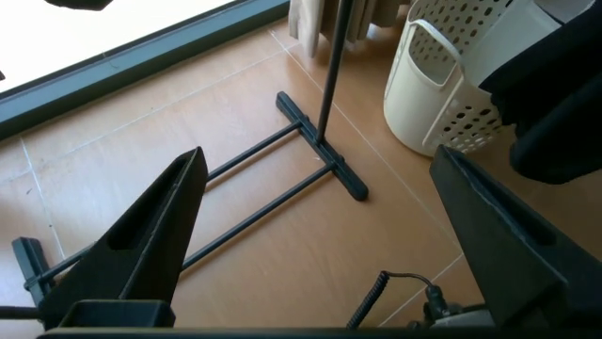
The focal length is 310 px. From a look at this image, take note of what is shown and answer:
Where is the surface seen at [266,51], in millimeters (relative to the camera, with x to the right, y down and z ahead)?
(-114, -416, 1065)

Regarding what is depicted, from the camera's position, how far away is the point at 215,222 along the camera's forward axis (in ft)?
2.64

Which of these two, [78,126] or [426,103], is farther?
[78,126]

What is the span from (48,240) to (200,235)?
0.38 meters

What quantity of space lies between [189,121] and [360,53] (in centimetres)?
63.4

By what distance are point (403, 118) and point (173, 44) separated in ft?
2.46

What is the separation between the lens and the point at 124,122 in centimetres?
91.8

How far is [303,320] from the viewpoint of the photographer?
28.20 inches

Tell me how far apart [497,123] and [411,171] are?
10.27 inches

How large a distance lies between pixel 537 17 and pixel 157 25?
109.0 centimetres

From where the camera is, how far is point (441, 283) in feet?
2.50

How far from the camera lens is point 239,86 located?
39.17 inches

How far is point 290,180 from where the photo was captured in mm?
865

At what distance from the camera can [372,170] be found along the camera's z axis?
88.7 cm

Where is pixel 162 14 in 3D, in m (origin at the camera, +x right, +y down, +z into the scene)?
(-0.441, -0.502, 0.976)

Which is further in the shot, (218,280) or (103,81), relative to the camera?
(103,81)

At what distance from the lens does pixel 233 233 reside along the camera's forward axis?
0.78m

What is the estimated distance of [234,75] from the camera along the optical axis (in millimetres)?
1013

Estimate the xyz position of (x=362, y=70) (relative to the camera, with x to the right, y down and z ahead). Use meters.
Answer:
(0.218, -0.346, 1.052)

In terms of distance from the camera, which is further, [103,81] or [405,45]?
[103,81]

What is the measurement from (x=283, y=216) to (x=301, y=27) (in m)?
0.60
